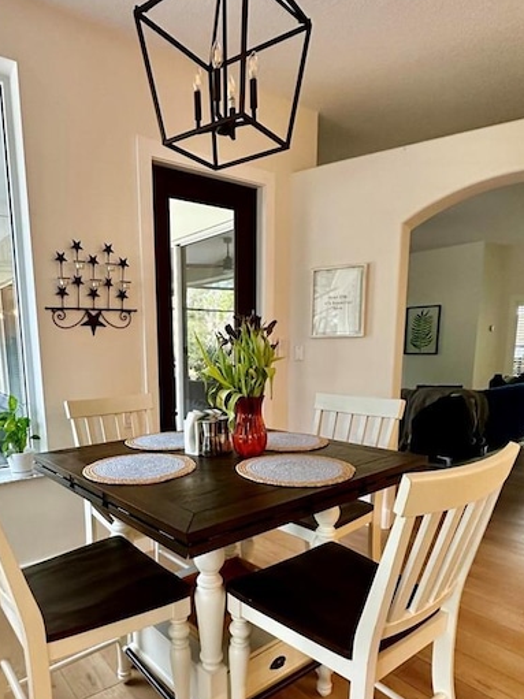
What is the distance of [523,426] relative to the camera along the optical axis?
600 centimetres

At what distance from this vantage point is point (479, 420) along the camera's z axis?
4.77 meters

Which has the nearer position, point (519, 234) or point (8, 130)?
point (8, 130)

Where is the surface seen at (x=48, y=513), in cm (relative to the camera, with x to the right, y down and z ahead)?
(-119, 91, 234)

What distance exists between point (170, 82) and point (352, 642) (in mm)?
3111

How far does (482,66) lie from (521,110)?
0.86m

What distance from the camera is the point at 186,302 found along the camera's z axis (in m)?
3.22

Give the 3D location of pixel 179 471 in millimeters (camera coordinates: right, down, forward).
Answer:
(-289, 427, 1536)

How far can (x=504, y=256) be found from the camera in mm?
8732

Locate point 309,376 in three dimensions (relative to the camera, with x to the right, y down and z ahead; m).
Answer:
(0.34, 0.25, 3.71)

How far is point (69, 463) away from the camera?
5.43 feet

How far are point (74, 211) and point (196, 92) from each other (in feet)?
4.16

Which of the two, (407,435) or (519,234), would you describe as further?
(519,234)

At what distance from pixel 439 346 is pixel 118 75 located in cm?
667

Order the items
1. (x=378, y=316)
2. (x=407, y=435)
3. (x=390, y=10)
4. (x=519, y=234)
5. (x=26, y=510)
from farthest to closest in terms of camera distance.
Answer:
(x=519, y=234) → (x=407, y=435) → (x=378, y=316) → (x=390, y=10) → (x=26, y=510)

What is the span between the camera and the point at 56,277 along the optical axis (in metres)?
2.45

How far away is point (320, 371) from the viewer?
366 centimetres

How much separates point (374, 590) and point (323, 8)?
282 cm

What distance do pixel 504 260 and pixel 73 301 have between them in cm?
804

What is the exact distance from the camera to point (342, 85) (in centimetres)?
353

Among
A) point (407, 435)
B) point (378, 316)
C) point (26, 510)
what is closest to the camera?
point (26, 510)

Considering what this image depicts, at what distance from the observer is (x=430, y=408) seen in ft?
15.5

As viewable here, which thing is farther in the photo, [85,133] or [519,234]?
[519,234]
